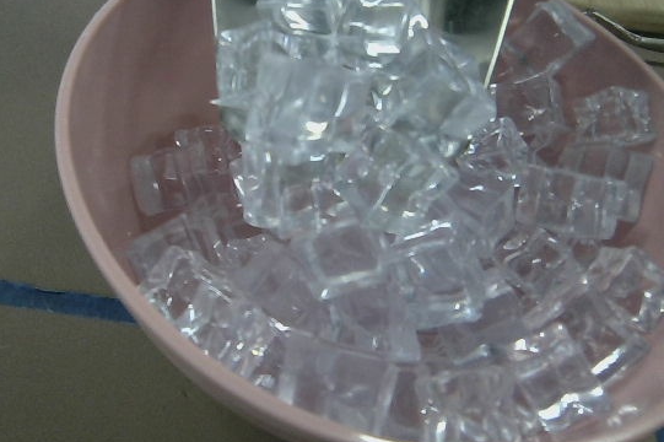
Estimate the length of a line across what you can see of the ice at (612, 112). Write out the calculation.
Real span ~ 2.1 cm
Opposite edges: (610, 87), (616, 142)
Span in pixels = sqrt((616 - 610)**2 + (142 - 87)**2) = 55 px
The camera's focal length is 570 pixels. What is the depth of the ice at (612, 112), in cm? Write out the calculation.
Depth = focal length * real span / span in pixels = 570 * 2.1 / 55 = 21.8 cm
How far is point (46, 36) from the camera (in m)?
0.30
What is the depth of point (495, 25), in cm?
18.9
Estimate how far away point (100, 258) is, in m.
0.14
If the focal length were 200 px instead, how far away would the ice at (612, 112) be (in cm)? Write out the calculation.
Depth = focal length * real span / span in pixels = 200 * 2.1 / 55 = 7.6 cm
